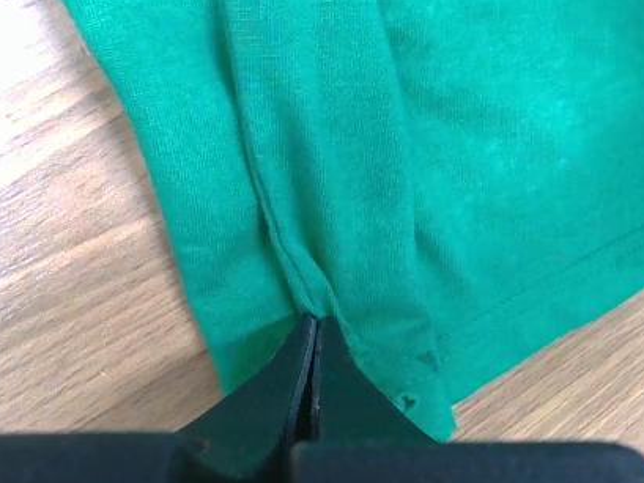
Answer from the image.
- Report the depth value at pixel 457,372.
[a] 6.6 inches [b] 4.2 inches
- a
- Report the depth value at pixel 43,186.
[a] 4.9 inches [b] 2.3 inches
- a
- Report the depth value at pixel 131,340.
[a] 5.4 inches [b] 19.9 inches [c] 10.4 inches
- a
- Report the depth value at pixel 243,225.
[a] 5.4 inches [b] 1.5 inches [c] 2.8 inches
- a
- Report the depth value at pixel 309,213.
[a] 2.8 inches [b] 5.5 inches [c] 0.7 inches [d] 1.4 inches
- b
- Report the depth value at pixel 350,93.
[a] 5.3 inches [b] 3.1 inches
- a
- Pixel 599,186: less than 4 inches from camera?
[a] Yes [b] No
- b
